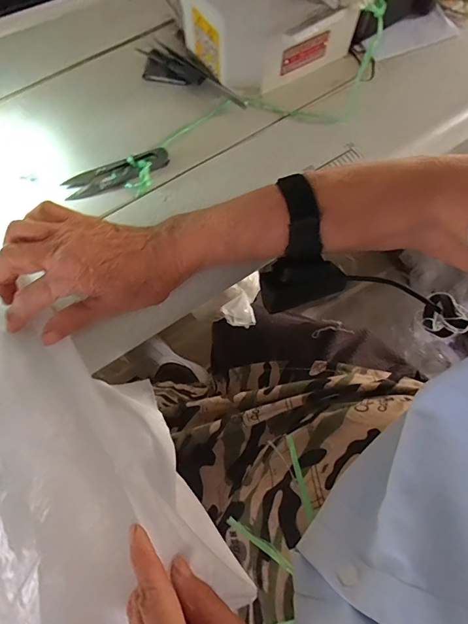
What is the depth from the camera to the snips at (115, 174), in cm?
36.1
